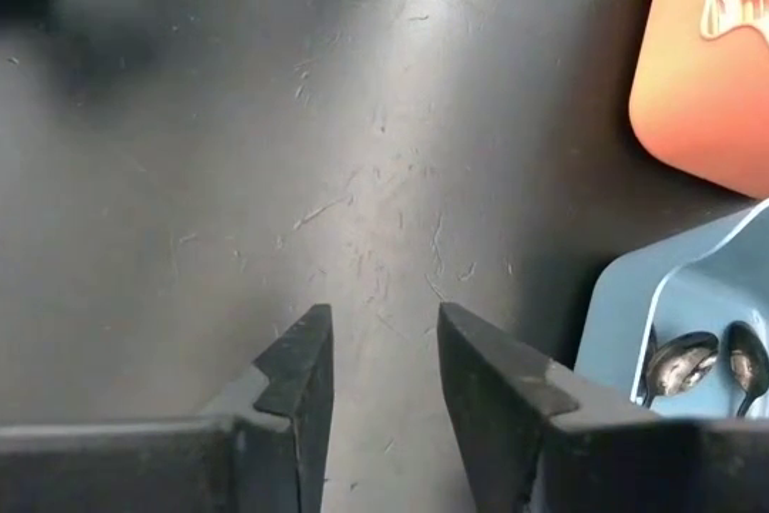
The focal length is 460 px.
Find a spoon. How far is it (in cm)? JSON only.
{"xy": [752, 368], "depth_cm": 32.9}
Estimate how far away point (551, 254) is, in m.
0.33
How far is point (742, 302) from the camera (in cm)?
34.1
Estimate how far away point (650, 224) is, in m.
0.34
